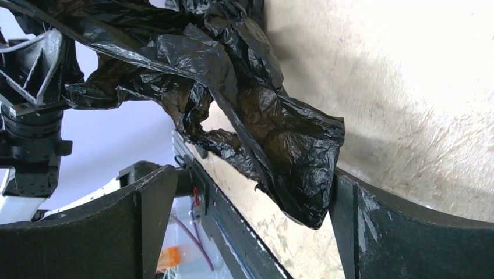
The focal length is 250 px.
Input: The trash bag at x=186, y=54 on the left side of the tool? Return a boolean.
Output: True
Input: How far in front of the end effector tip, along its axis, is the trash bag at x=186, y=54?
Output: 5.6 centimeters.
